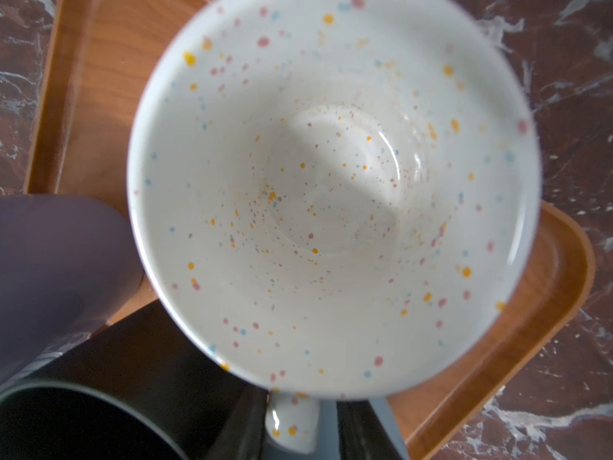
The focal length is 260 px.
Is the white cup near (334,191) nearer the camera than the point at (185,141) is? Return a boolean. false
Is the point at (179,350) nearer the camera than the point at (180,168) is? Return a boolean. false
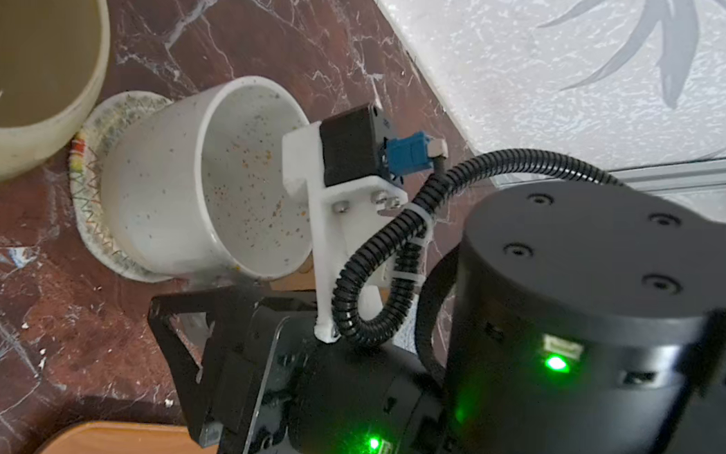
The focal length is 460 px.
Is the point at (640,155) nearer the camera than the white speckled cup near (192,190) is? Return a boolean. false
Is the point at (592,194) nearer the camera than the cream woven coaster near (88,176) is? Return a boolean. true
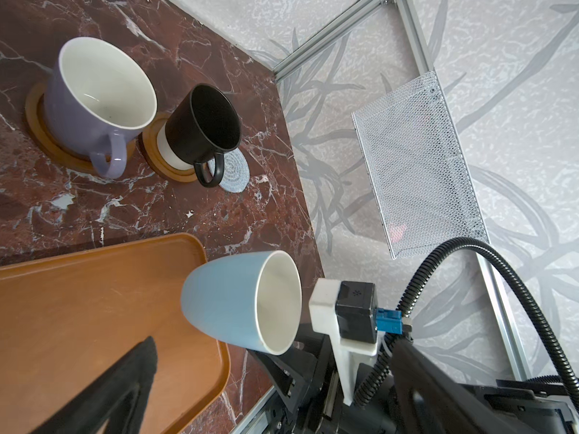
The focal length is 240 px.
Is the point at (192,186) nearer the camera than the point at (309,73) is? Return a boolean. true
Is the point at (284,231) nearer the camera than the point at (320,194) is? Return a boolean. true
